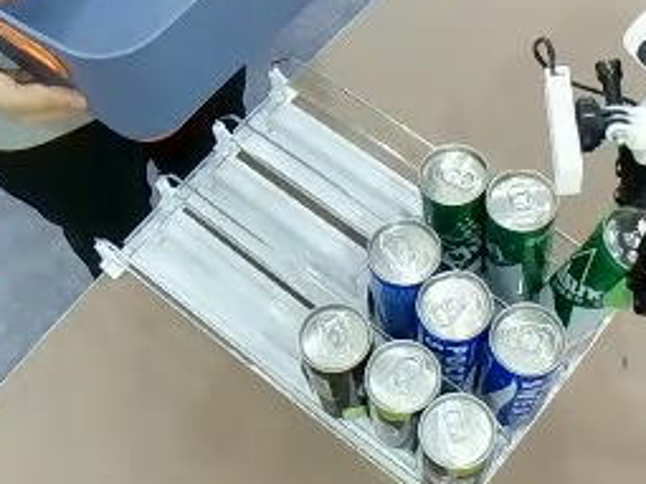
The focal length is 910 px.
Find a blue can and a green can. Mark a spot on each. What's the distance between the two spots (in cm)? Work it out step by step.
Blue can: at (528, 335), depth ≈ 59.7 cm
Green can: at (520, 198), depth ≈ 63.0 cm
Gap in the image plane ≈ 9.5 cm
Depth gap = 63.0 - 59.7 = 3.3 cm
Total distance = sqrt(gap in the image plane^2 + depth gap^2) = sqrt(9.5^2 + 3.3^2) = 10.1 cm
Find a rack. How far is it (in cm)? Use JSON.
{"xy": [252, 242], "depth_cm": 78.4}
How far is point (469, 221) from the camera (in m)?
0.638
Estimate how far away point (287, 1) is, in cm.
58.0
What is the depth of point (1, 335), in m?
1.736
